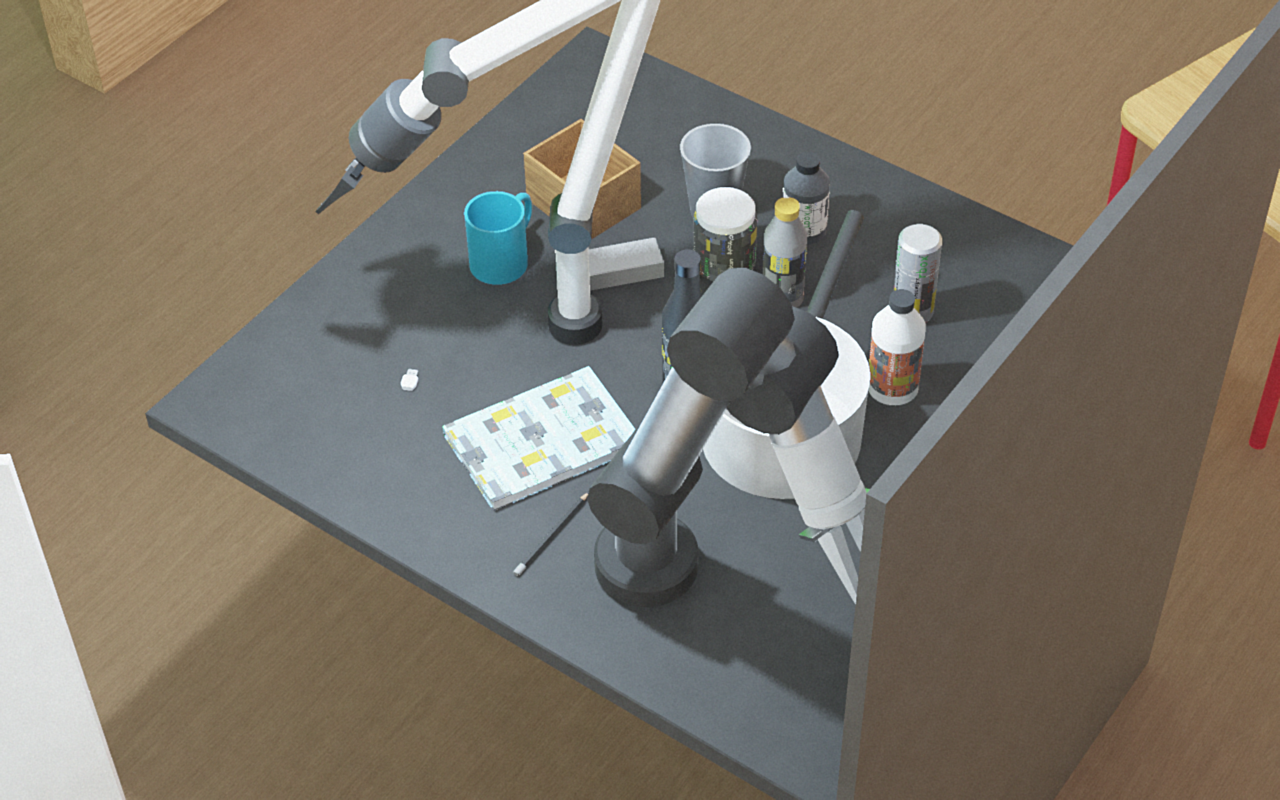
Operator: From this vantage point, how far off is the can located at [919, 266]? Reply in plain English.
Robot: The depth of the can located at [919, 266] is 280 cm.
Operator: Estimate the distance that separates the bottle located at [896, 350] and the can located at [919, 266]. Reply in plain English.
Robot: As the crow flies, the bottle located at [896, 350] to the can located at [919, 266] is 14 cm.
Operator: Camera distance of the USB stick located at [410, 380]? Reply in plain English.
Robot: The USB stick located at [410, 380] lies at roughly 282 cm from the camera.
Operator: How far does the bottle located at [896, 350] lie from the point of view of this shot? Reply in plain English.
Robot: The bottle located at [896, 350] lies at roughly 272 cm from the camera.
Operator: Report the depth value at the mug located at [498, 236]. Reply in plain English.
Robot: The camera depth at the mug located at [498, 236] is 288 cm.
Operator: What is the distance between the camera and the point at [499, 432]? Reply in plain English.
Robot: In camera coordinates, the point at [499, 432] has a depth of 275 cm.
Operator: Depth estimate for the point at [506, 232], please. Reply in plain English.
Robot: Along the camera's viewing axis, the point at [506, 232] is 288 cm out.
